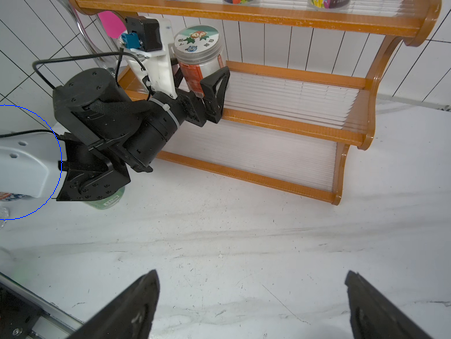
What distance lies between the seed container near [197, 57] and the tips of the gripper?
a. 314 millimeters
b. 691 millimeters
a. 314 millimeters
